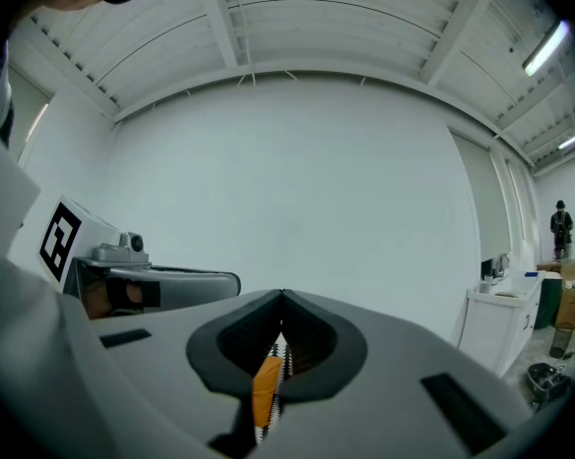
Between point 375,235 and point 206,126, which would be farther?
point 206,126

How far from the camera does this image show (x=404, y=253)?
80.4 cm

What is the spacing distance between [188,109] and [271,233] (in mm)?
1493

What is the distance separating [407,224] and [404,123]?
0.924 meters

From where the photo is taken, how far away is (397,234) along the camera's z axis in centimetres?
82.1

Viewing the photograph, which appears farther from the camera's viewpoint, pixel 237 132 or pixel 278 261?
pixel 237 132

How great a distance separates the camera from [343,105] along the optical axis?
0.945 metres

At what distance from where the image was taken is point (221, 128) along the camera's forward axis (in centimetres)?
96.1

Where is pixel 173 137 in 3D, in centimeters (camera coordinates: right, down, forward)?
(-103.2, -82.6, 98.2)

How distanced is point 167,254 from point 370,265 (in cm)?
134.4

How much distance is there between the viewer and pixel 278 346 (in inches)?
28.92

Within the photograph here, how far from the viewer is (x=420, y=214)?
82.3 cm

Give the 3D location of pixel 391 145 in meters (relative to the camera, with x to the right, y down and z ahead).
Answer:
(0.797, -0.623, 0.891)

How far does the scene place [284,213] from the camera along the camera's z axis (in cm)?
87.0

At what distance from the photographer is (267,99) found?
975 millimetres

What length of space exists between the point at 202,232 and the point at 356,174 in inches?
42.52

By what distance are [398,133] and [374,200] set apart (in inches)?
27.16

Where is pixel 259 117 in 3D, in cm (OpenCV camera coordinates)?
(-21.6, -87.2, 95.5)

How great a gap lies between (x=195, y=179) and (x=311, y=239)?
35.75 inches

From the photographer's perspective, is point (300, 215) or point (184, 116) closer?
point (300, 215)

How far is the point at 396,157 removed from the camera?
2.885 feet
